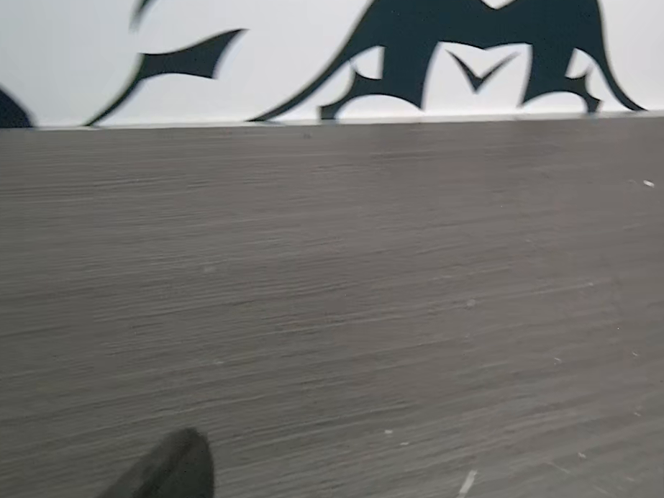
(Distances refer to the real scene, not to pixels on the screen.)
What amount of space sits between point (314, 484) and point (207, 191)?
0.809ft

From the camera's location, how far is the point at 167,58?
0.481m

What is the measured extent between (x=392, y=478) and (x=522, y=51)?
1.388 feet

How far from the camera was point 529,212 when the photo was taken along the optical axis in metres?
0.437

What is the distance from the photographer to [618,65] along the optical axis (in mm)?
518

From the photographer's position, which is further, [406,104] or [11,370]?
[406,104]

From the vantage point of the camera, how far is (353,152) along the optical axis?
1.584 feet

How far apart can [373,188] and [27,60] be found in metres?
0.323

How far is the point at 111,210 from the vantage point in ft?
1.439

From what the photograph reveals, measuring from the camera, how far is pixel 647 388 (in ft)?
1.106

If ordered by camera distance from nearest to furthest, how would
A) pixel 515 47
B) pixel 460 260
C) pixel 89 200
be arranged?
pixel 460 260 < pixel 89 200 < pixel 515 47

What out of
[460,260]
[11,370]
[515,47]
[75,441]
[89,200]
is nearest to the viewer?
[75,441]

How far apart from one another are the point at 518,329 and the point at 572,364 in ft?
0.153

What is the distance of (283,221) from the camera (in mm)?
432

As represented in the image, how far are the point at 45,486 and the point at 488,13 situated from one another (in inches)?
19.34

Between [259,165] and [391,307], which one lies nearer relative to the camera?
[391,307]

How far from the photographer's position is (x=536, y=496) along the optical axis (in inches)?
11.92

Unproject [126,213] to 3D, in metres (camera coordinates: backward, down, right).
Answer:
(-0.438, -0.031, -0.161)

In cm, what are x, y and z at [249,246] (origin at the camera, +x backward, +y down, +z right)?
(-41.7, -0.5, -6.2)

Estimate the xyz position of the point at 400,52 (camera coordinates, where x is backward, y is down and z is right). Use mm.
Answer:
(-490, -197, 73)

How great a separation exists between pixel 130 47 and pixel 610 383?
1.611ft

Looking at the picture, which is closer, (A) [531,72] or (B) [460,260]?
(B) [460,260]

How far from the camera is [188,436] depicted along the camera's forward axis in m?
0.109
